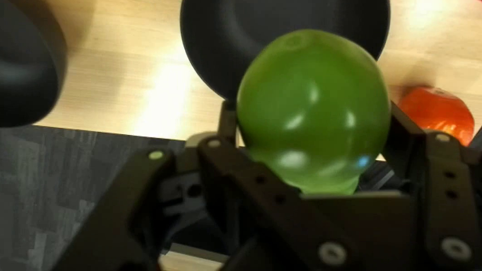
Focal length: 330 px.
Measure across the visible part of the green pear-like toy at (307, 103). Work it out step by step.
Physical size ≈ 6.4 cm
Edges: (250, 64), (378, 153)
Apparent size = √((378 - 250)² + (153 - 64)²) = 156 px
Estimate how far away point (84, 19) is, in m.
0.347
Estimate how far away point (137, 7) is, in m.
0.335
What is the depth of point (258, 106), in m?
0.131
